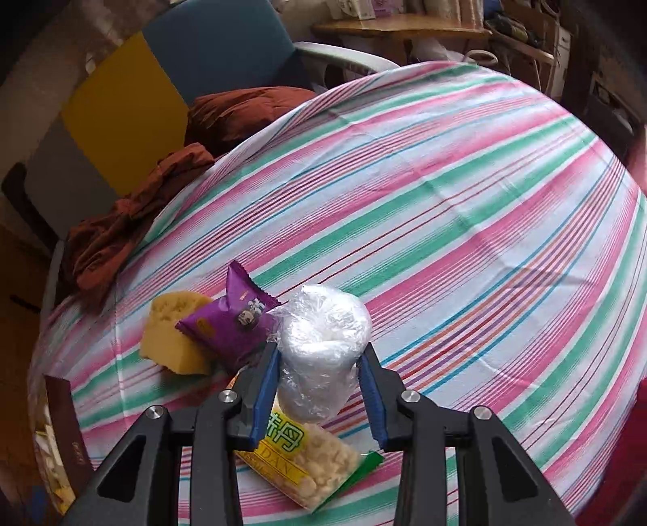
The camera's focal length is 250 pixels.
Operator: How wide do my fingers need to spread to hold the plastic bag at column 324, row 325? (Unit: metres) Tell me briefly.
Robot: My estimate is 0.035 m.
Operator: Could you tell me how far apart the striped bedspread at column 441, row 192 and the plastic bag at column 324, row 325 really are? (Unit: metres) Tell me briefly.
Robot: 0.156 m or so.
